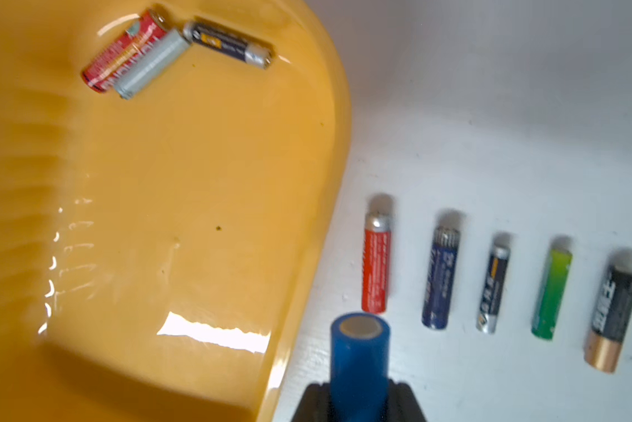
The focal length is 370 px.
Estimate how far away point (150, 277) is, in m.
0.207
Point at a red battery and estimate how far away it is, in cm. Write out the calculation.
Position in the image: (149, 27)
Edge pixels: (88, 85), (165, 13)
Size in the image = sqrt((165 - 88)**2 + (85 - 13)**2) = 105 px
True size ~ 5.2 cm
Depth = focal length * true size / size in the image = 370 * 5.2 / 105 = 18.3 cm
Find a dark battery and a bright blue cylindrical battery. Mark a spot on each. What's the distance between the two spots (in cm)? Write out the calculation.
Dark battery: pixel (446, 236), depth ~ 18.4 cm
Bright blue cylindrical battery: pixel (357, 331), depth ~ 8.4 cm
Gap in the image plane ~ 4.6 cm
Depth gap = 18.4 - 8.4 = 10.0 cm
Straight-line distance = sqrt(gap in the image plane**2 + depth gap**2) = sqrt(4.6**2 + 10.0**2) = 11.0 cm
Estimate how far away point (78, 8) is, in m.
0.177
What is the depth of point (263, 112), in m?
0.191
